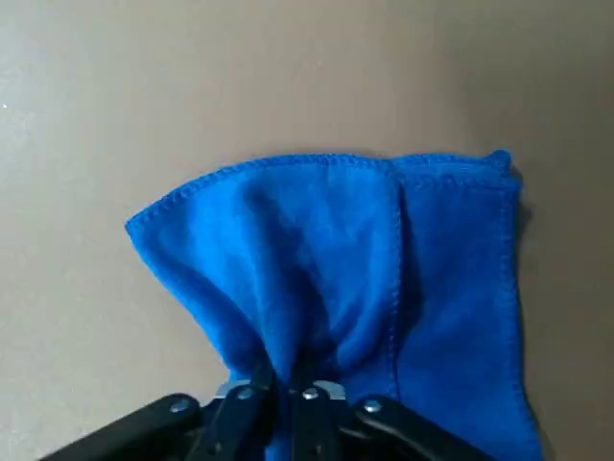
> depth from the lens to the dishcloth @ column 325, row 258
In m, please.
0.154 meters
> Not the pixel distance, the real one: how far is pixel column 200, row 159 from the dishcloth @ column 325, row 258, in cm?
7.1 centimeters
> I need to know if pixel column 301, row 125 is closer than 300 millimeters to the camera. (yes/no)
Yes
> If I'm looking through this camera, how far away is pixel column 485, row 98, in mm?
176 millimeters
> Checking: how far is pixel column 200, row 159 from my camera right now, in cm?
16.5 centimeters
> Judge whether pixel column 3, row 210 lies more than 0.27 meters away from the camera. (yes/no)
No
